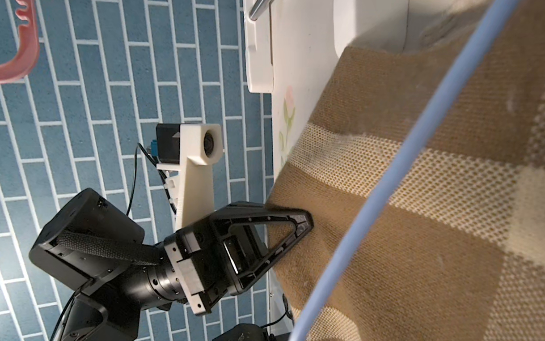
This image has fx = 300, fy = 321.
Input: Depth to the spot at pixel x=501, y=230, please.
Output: roughly 9.9 centimetres
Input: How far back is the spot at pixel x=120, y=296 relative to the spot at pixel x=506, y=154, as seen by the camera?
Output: roughly 16.8 centimetres
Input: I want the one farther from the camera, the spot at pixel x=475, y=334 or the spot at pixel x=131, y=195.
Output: the spot at pixel x=131, y=195
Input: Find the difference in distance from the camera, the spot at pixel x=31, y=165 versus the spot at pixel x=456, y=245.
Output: roughly 44.2 centimetres
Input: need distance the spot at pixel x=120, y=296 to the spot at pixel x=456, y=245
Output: roughly 26.9 centimetres
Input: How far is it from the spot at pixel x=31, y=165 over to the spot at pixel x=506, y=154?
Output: roughly 68.5 centimetres
